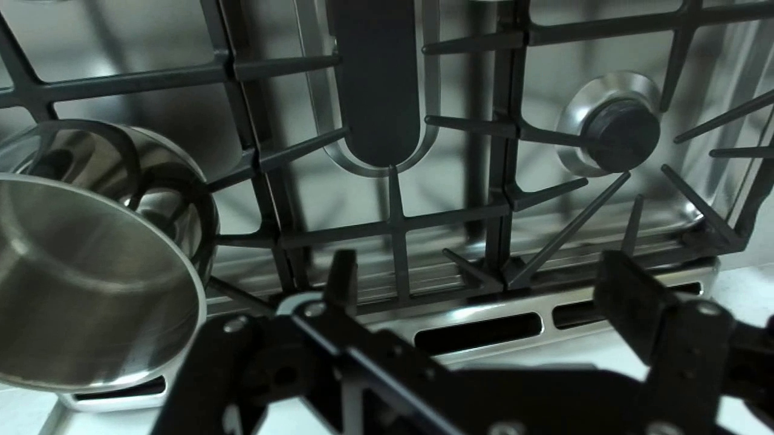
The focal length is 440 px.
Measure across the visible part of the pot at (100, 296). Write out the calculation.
Real size ~ 18.4 cm
Edges: (109, 124), (109, 390)
Size in pixels = 390 - 124 = 266 px
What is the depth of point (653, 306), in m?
0.126
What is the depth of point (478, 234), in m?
0.477
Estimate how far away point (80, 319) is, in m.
0.345
